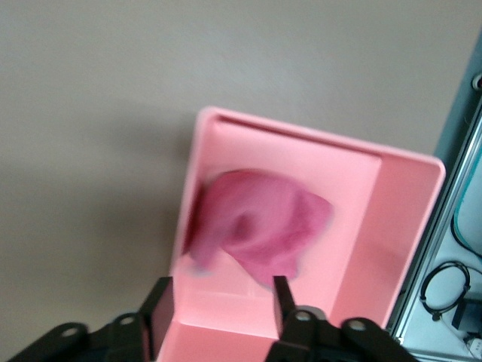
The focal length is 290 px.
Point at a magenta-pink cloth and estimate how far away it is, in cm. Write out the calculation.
Location: (256, 226)
Edge pixels: (197, 210), (313, 242)
Size in the image = √((313 - 197)² + (242 - 210)²) = 120 px
Physical size ≈ 15.9 cm
Depth = focal length · physical size / size in the image = 290 · 15.9 / 120 = 38.4 cm
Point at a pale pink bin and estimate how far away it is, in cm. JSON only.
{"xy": [407, 203], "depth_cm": 32.8}
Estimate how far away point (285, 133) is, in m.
0.363
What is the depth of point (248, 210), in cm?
36.3
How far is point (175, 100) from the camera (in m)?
0.352
